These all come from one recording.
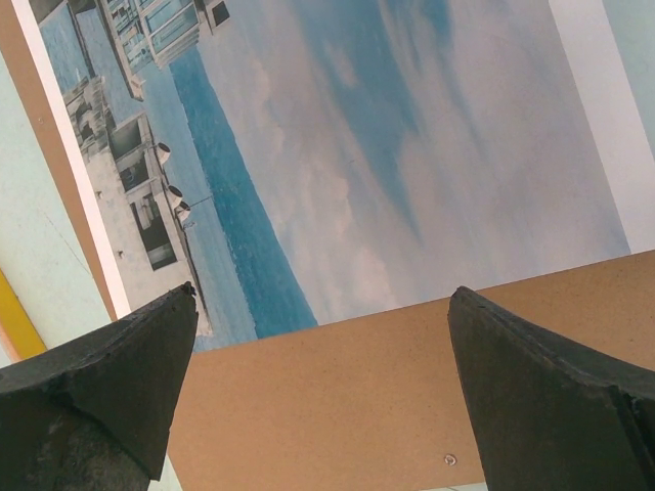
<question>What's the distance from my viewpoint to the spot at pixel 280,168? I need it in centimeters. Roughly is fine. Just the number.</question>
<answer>22</answer>
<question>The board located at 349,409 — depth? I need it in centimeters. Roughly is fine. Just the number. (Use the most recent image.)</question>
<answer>22</answer>
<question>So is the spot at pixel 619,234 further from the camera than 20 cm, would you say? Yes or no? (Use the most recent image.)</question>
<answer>No.</answer>
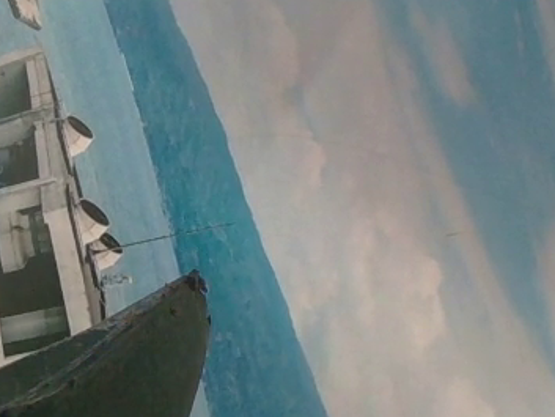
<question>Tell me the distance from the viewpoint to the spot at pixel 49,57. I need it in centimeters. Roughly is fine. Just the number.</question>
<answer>22</answer>
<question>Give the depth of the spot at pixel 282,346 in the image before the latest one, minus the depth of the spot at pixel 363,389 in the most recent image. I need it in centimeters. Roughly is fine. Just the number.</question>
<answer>4</answer>
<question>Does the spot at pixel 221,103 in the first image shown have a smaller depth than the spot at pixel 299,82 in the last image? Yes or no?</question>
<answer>No.</answer>
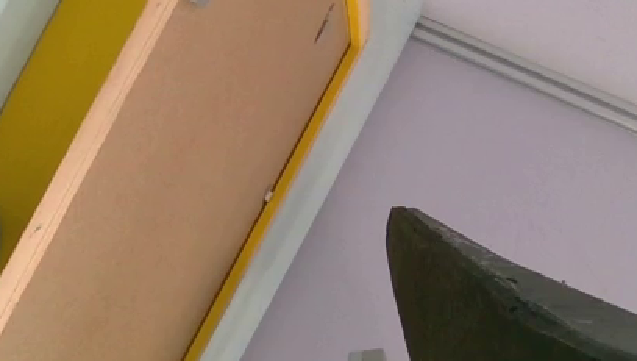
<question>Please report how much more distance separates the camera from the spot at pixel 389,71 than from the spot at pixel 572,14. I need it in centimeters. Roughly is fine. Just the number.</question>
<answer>13</answer>
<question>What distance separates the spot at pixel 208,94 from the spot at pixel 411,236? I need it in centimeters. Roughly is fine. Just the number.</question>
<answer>13</answer>
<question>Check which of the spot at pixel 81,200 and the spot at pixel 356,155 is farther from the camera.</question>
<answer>spot at pixel 356,155</answer>
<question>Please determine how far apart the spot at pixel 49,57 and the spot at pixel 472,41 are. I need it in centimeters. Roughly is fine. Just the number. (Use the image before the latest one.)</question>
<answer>14</answer>
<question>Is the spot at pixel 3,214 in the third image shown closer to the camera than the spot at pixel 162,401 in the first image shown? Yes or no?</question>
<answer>No.</answer>
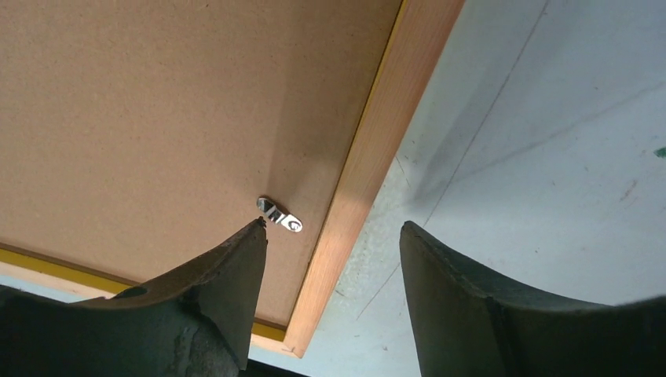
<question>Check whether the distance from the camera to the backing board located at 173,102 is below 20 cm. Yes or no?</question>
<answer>Yes.</answer>
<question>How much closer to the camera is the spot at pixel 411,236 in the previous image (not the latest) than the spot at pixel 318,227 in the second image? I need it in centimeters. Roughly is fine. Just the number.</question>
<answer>5</answer>
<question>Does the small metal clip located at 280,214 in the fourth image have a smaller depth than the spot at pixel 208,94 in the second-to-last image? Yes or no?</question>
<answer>Yes.</answer>
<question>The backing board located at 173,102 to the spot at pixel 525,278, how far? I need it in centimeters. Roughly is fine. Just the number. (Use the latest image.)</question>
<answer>18</answer>
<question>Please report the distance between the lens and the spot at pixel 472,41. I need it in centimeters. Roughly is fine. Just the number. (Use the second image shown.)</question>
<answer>14</answer>
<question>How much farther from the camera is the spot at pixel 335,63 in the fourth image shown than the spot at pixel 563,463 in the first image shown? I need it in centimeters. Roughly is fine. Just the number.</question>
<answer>3</answer>
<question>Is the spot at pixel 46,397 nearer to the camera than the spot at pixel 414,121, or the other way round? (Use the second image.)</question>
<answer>spot at pixel 46,397</answer>
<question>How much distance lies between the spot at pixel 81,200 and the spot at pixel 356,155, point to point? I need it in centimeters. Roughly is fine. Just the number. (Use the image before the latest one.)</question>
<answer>82</answer>
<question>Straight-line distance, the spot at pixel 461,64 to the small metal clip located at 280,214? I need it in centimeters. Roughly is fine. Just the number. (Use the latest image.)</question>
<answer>9</answer>
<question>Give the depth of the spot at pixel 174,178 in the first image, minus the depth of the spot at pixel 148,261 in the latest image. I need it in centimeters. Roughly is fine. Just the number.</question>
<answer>6</answer>
